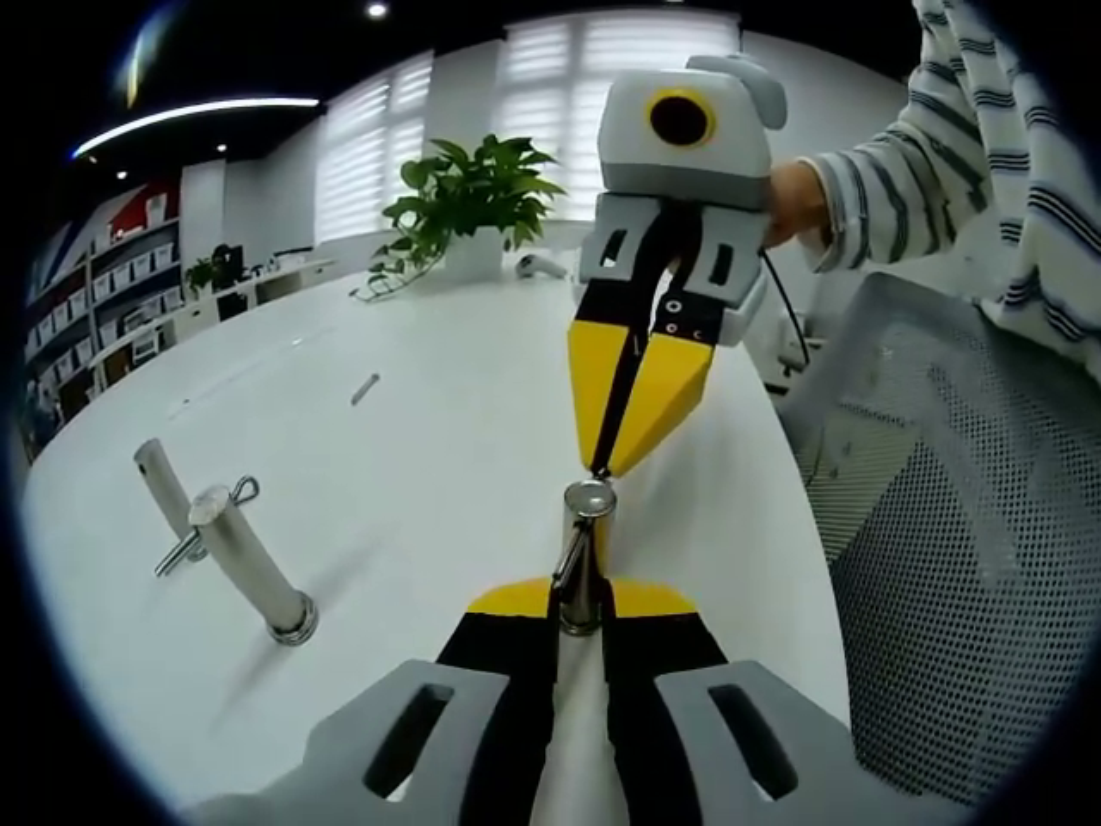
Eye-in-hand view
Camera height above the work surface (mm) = 127
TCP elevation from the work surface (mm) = 19
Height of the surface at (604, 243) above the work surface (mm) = 121
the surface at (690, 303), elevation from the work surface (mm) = 105
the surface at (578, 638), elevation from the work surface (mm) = 0
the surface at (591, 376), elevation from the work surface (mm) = 81
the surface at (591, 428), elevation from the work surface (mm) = 70
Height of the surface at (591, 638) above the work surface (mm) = 0
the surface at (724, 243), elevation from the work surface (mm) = 129
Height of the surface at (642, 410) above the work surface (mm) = 77
